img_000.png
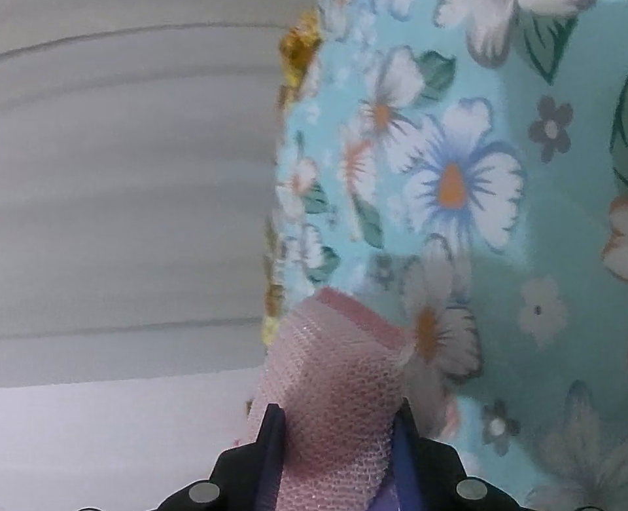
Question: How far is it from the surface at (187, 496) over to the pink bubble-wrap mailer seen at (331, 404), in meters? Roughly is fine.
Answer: 0.05

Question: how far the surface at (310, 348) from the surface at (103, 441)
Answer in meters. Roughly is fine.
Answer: 1.35

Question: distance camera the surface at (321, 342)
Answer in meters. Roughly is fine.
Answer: 0.12

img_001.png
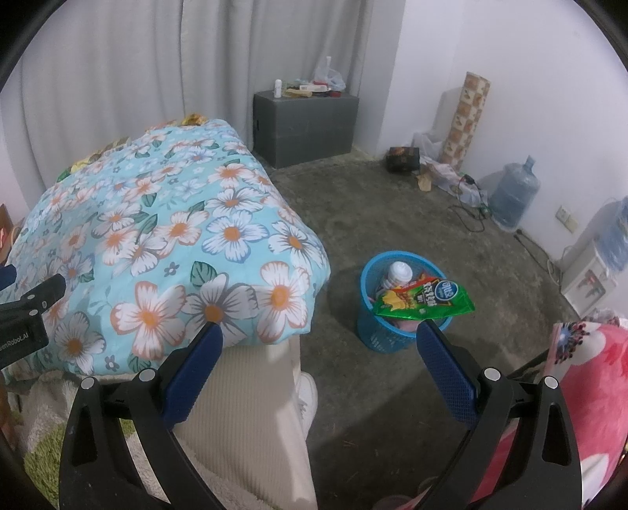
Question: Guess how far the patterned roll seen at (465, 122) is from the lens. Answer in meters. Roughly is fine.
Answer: 1.11

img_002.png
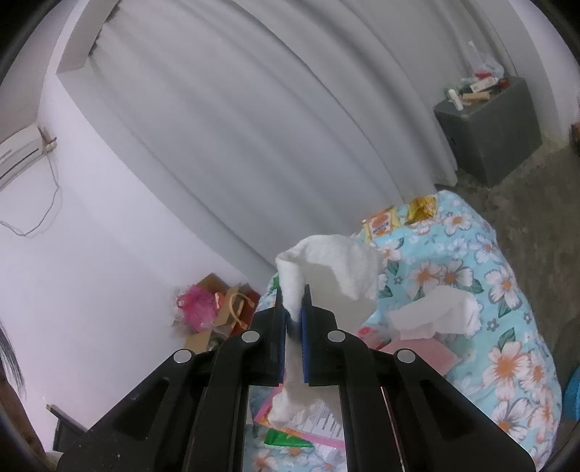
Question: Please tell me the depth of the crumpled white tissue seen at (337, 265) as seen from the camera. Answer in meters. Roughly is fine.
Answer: 0.14

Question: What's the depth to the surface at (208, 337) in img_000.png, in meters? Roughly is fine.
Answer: 1.28

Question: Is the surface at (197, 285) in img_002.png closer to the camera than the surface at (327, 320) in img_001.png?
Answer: no

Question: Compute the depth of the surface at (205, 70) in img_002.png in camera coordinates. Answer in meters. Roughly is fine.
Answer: 0.76

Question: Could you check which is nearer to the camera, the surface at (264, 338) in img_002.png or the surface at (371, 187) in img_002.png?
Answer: surface at (264, 338) in img_002.png

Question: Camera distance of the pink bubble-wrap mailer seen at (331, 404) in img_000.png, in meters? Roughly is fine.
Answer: 0.11

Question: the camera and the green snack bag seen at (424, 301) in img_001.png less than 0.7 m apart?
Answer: yes

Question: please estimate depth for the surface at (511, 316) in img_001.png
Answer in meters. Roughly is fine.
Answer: 0.75

